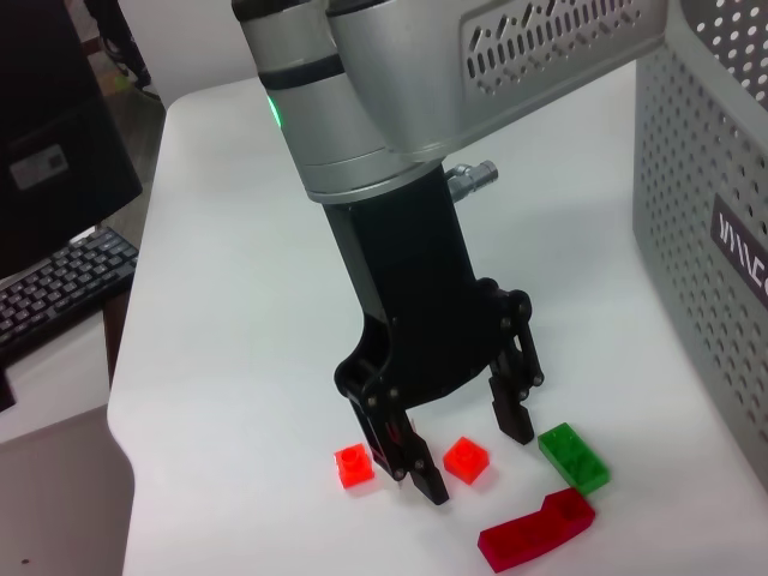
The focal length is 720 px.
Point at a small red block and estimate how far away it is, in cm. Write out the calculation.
Location: (467, 459)
Edges: (451, 446), (481, 473)
Size in pixels = sqrt((481 - 451)^2 + (473 - 446)^2) = 40 px
True size ≈ 1.9 cm
Distance = focal length * true size / size in pixels = 720 * 1.9 / 40 = 34.2 cm
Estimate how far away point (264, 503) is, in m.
0.348
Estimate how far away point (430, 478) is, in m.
0.308
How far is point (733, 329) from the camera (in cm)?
29.4
